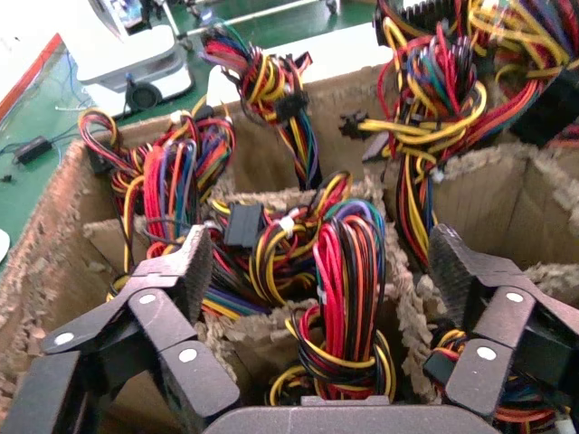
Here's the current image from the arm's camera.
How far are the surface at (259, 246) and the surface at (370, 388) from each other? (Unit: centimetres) 8 centimetres
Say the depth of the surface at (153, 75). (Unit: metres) 2.29 metres
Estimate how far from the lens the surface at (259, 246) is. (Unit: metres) 0.18 metres
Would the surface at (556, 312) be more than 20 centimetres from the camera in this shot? No
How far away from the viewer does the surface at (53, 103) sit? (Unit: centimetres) 286 centimetres
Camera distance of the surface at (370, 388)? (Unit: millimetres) 160 millimetres
